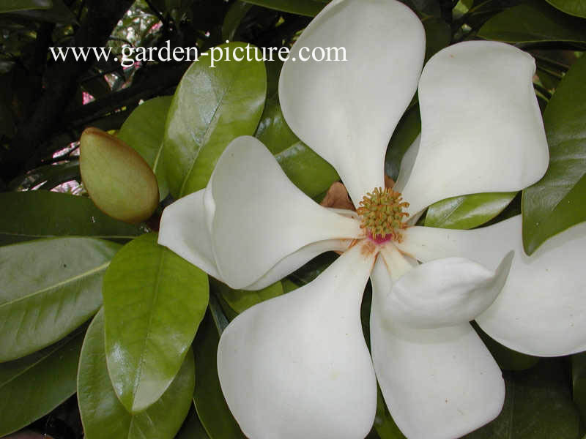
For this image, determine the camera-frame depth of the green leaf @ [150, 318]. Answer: It's 42.2 cm away.
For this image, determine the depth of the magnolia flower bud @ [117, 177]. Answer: It's 43.7 cm away.
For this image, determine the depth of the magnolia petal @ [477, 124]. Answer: It's 46.7 cm away.
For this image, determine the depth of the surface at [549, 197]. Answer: It's 43.1 cm away.
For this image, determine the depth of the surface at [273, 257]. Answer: It's 45.9 cm away.
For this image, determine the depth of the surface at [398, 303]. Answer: It's 39.8 cm away.
